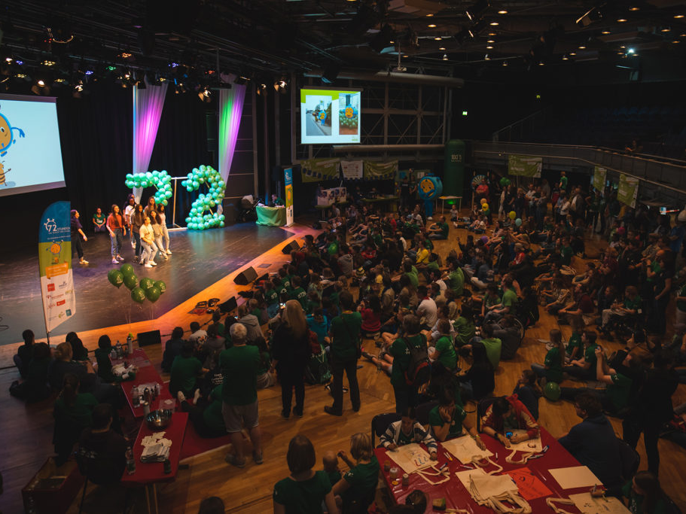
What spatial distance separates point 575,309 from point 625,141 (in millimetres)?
9588

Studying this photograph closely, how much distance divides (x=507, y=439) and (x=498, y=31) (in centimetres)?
1106

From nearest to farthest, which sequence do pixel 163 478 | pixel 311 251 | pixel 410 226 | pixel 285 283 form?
pixel 163 478 < pixel 285 283 < pixel 311 251 < pixel 410 226

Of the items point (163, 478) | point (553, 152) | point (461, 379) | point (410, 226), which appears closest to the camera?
point (163, 478)

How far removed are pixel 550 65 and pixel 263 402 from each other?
69.2 feet

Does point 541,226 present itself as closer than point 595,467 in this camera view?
No

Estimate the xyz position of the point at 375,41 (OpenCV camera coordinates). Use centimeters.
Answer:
(60, -398, 917)

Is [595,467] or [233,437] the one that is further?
[233,437]

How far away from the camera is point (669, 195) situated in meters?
9.24

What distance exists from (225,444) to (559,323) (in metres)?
6.20

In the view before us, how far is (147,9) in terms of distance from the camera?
5.75 metres

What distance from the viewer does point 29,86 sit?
11811mm

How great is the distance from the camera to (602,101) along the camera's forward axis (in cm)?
2033

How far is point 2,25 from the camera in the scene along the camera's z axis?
711cm

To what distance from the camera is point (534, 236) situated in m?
13.6

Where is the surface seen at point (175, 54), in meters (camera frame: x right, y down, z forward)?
(-3.51, -4.26, 10.62)

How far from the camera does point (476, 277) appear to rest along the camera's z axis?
403 inches

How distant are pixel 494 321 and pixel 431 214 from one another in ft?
36.4

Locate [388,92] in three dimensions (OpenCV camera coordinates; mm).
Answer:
(1918, -6826, 20681)

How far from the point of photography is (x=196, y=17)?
6.16m

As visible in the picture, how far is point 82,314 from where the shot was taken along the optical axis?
8.63 m

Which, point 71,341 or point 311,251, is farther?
point 311,251

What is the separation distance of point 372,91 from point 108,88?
33.4 feet
